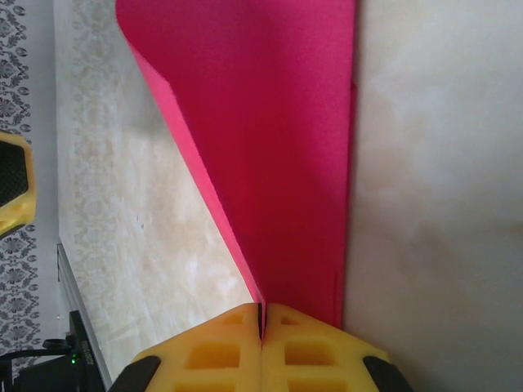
Query: What's the remaining forward stroke to the pink sheet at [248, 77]? Tell me briefly.
Result: Still 0.7 inches.
Query: Which horizontal and vertical shift centers the end effector on the pink sheet? Answer in a sentence.
Result: Slide 0.2 inches to the left and 2.6 inches up.
